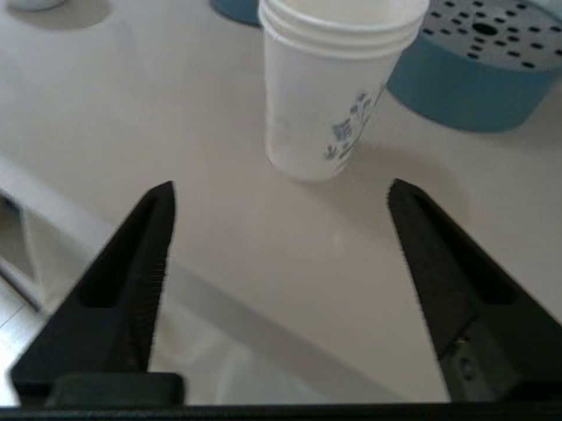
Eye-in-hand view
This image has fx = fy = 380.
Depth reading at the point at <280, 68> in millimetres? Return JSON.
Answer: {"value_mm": 189}
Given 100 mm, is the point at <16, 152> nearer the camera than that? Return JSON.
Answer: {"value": false}
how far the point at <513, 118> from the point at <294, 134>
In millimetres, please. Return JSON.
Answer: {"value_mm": 180}
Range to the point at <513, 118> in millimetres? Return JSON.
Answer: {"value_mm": 292}
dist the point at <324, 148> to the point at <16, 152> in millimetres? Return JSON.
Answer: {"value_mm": 198}
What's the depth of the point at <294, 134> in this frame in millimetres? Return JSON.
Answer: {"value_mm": 222}
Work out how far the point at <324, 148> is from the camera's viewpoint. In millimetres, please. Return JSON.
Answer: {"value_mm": 227}
